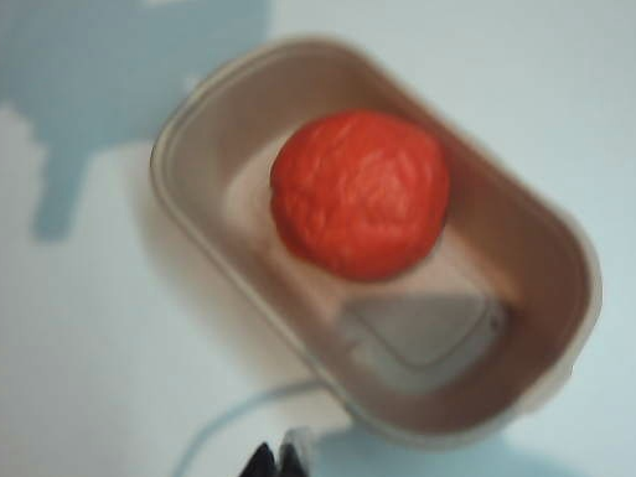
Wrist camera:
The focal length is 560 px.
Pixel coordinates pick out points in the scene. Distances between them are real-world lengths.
What distance is there between the point at (x=278, y=408) and the point at (x=56, y=234)? -> 145 millimeters.
Tell me how far it is between the point at (x=119, y=390) and the point at (x=482, y=428). -> 161 millimeters.
need distance the point at (x=412, y=436) to the point at (x=595, y=203) -> 149 millimeters.
Tell me the depth offset from the point at (x=621, y=291) to the point at (x=56, y=234). -> 43 millimeters.
Need depth of the point at (x=482, y=428) from the camera. -> 189 millimeters.
Find the depth of the point at (x=278, y=408). -> 248 millimeters.
What's the distance from my viewpoint to the point at (x=412, y=436)? -> 192 millimeters.
